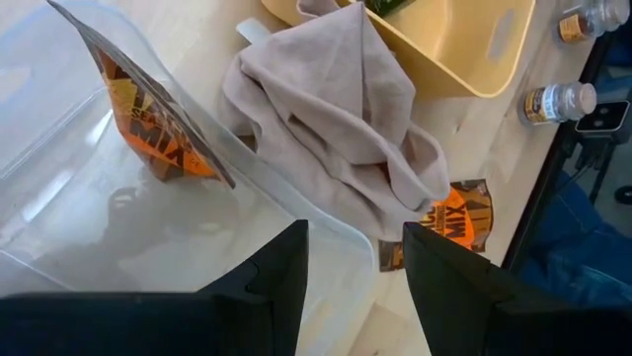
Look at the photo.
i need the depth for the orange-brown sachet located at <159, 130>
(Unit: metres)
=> Roughly 0.164 metres.
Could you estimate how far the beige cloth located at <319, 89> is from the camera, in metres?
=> It's roughly 0.189 metres from the lens.
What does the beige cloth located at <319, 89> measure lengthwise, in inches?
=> Roughly 6.2 inches at its longest.
